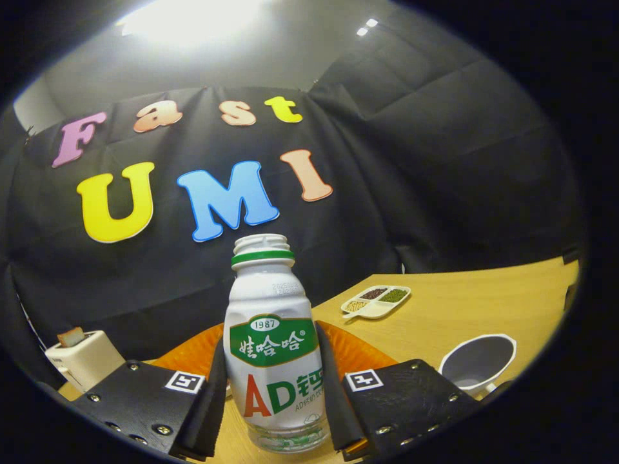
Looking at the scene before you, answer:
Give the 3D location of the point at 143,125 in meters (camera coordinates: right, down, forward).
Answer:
(-0.680, -0.550, 0.578)

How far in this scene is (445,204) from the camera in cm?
77.6

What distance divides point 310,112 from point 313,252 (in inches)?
37.58

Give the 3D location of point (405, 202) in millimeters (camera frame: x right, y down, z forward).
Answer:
(465, -163, 939)

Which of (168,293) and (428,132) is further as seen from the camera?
(428,132)

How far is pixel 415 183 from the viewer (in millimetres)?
863

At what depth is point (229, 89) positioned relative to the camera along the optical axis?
86.1 cm

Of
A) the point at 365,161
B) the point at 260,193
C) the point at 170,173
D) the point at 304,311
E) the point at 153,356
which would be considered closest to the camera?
the point at 304,311

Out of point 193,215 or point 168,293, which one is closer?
point 168,293

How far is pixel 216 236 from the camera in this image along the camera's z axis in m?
0.659

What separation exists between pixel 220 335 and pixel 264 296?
4.7 cm

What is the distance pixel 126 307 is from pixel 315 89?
5.328 ft

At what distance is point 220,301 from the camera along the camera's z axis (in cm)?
60.6

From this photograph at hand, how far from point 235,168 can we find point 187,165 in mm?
190

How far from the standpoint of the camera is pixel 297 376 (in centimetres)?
8.1

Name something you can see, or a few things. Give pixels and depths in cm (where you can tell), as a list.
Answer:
- cream toaster [85, 357]
- wooden table [478, 303]
- white cup [476, 362]
- white divided dish [376, 300]: 51.9 cm
- white plastic bottle [272, 348]: 8.4 cm

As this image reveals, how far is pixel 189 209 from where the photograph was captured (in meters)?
0.629

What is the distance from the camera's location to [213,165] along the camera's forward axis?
0.716 m
